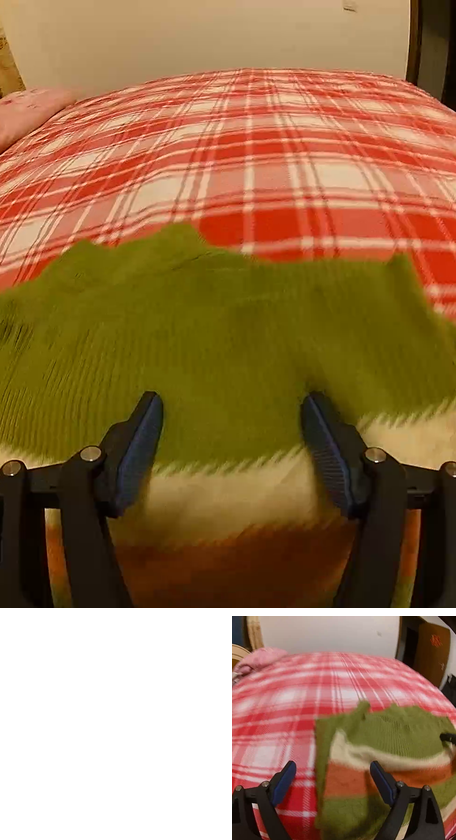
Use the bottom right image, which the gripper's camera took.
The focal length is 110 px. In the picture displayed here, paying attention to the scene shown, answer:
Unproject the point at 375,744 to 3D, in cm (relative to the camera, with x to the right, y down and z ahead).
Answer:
(5.0, 2.5, 16.0)

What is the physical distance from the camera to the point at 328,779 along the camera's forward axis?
0.096 m

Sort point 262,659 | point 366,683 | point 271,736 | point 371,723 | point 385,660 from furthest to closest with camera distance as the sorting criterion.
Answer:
point 385,660 > point 262,659 > point 366,683 > point 371,723 > point 271,736

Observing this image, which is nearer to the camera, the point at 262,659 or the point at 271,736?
the point at 271,736

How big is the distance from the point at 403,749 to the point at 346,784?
0.115 metres

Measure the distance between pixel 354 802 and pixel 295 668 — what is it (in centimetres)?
54.2

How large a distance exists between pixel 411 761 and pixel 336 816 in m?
0.113

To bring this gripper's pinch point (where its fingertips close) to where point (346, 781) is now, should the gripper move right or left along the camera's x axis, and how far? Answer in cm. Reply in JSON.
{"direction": "right", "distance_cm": 1.9}

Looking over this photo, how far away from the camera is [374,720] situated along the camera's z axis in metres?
0.200

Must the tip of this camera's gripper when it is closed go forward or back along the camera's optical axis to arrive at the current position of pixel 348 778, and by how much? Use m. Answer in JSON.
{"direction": "back", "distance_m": 0.026}

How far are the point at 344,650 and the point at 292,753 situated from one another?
76.12 inches

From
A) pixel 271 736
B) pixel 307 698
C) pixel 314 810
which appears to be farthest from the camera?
pixel 307 698

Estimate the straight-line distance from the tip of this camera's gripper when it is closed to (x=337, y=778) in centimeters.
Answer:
3.2

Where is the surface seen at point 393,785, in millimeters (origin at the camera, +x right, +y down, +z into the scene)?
(42, 46, 71)

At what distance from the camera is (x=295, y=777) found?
11.5 cm

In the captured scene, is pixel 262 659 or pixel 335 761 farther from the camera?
pixel 262 659

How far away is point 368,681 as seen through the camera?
1.140ft

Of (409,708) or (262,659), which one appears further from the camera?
(262,659)

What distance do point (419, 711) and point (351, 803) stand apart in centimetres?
27.6

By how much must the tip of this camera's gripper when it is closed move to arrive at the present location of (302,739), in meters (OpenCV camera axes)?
(-0.050, -0.023, 0.029)

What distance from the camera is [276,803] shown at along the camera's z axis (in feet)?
0.165

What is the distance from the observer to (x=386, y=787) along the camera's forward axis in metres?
0.071

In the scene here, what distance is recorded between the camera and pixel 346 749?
0.413 feet

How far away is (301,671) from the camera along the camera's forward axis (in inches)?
14.94

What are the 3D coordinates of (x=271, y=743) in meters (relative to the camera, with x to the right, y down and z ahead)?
(-0.121, 0.025, 0.144)

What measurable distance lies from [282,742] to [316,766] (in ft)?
0.262

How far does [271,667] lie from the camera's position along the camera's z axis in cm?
49.7
